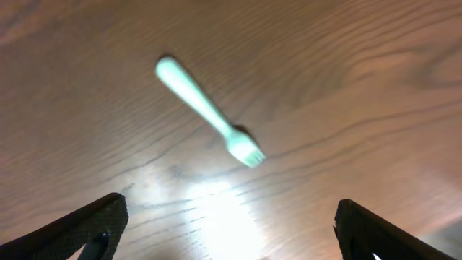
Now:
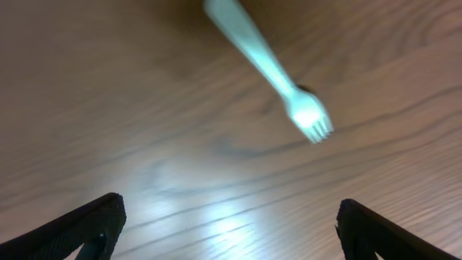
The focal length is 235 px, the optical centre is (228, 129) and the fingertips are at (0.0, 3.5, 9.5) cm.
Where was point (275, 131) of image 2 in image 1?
[220, 160]
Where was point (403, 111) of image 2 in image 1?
[324, 140]
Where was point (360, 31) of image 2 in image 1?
[286, 79]
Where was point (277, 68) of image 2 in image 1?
[216, 114]
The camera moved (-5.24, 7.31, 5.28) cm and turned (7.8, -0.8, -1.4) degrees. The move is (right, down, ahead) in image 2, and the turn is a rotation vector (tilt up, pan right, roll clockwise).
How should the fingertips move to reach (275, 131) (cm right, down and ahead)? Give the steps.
In image 1: (220, 160)
Lens distortion: small
Corrected for the turn = (220, 160) rotated by (-7.8, 0.8, 1.4) degrees = (222, 193)
Parallax in y = 193 - 131 = 62 px
Pixels from centre = 193 - 129 = 64 px
Depth = (focal length * move down - pixels from centre * move ahead) / parallax = (235 * 7.31 - 64 * 5.28) / 62 = (1717.85 - 337.92) / 62 = 1379.93 / 62 = 22.3 cm
Right of the camera = (x - centre x) * depth / focal length = (275 - 228) * 22.3 / 235 = 4.5 cm
Down from the camera = (y - centre y) * depth / focal length = (131 - 129) * 22.3 / 235 = 0.2 cm
From the fingertips = (right, down, depth) - fingertips = (4.5, 0.2, 22.3) - (0.0, 3.5, 9.5) = (4.5, -3.3, 12.8) cm
Between the fingers? no
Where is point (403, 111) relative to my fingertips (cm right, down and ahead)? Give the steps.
In image 1: (324, 140)
Lens distortion: small
Corrected for the turn = (324, 140) rotated by (-7.8, 0.8, 1.4) degrees = (329, 175)
Parallax in x = 329 - 403 = -74 px
Pixels from centre = 329 - 228 = 101 px
Depth = (focal length * move right - pixels from centre * move ahead) / parallax = (235 * (-5.24) - 101 * 5.28) / (-74) = (-1231.4 - 533.28) / (-74) = -1764.68 / (-74) = 23.8 cm
Right of the camera: about 18.0 cm
Down from the camera: about -1.8 cm
From the fingertips = (right, down, depth) - fingertips = (18.0, -1.8, 23.8) - (0.0, 3.5, 9.5) = (18.0, -5.3, 14.3) cm
Between the fingers? no
